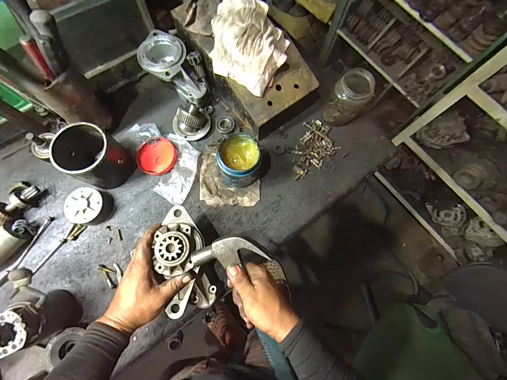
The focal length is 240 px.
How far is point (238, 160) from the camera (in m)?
0.479
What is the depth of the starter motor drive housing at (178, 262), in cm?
43.8
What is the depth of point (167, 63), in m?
0.534
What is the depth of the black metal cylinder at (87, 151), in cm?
51.1
